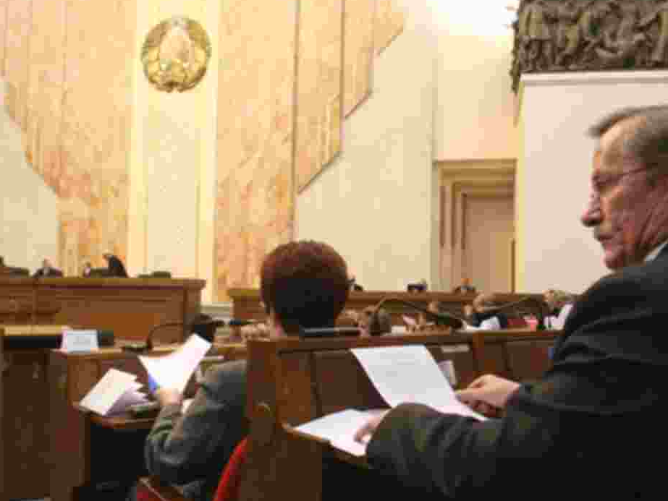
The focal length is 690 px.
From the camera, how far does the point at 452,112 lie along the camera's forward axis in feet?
34.6

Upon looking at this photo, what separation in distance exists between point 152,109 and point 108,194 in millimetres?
1658

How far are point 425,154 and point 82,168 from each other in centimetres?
606

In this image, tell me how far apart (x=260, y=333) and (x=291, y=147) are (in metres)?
8.34

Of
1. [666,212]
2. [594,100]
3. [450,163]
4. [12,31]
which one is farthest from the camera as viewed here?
[12,31]

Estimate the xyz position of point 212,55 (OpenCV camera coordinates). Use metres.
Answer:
(-2.05, -3.29, 11.72)

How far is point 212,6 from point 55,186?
4226 mm

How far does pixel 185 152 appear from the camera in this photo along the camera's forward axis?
1185 cm

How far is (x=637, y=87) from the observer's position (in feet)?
27.2

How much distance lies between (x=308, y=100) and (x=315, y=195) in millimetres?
1520

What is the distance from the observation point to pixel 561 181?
8.58 m

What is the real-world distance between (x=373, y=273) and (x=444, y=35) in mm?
3797

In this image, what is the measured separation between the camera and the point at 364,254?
10906 millimetres

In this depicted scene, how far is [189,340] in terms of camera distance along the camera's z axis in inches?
103

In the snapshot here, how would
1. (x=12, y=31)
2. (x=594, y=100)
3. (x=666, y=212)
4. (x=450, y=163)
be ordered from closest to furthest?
1. (x=666, y=212)
2. (x=594, y=100)
3. (x=450, y=163)
4. (x=12, y=31)

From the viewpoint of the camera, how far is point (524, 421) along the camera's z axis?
102 centimetres

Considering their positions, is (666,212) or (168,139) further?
(168,139)

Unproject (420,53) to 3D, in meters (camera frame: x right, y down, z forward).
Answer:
(1.32, -3.04, 10.70)

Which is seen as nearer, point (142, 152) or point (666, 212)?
point (666, 212)

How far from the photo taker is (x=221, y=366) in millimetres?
1949

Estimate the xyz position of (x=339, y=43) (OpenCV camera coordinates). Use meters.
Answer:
(0.08, -3.26, 10.95)

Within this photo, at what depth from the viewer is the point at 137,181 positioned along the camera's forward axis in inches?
476

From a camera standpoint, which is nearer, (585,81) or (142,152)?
(585,81)
